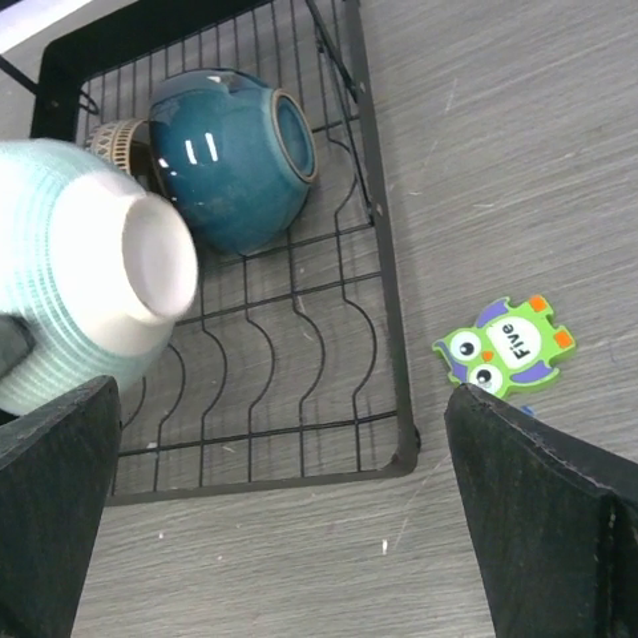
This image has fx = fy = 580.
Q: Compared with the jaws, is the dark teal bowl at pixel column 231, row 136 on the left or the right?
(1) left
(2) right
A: 1
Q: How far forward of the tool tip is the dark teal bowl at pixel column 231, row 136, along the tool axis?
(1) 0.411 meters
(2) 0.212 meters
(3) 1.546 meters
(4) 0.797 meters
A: 2
